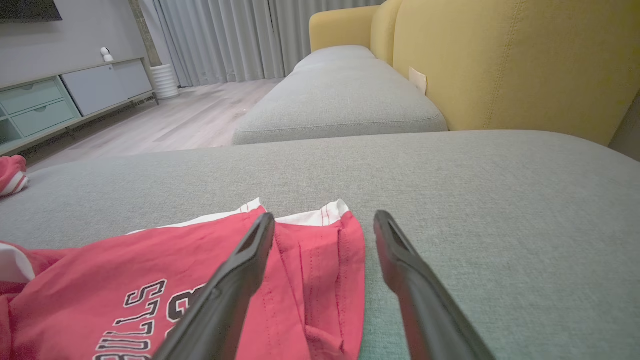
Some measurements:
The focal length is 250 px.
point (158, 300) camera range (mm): 146
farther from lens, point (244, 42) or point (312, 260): point (244, 42)
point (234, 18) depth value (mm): 3186
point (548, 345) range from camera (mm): 130
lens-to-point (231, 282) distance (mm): 72
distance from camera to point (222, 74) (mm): 3601
